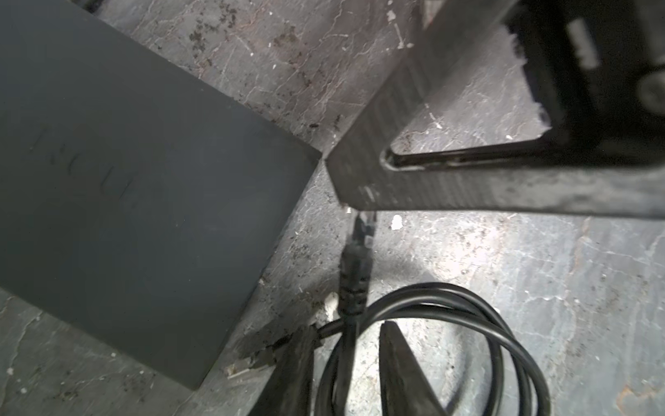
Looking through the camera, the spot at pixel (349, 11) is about 15 cm away.
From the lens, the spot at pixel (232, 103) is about 12 cm away.
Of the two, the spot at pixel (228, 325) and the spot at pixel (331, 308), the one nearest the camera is the spot at pixel (228, 325).
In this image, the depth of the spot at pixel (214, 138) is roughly 12 cm.
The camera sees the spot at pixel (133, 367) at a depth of 14 cm.
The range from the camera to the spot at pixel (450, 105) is 15 cm.
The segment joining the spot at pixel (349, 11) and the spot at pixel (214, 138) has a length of 10 cm.
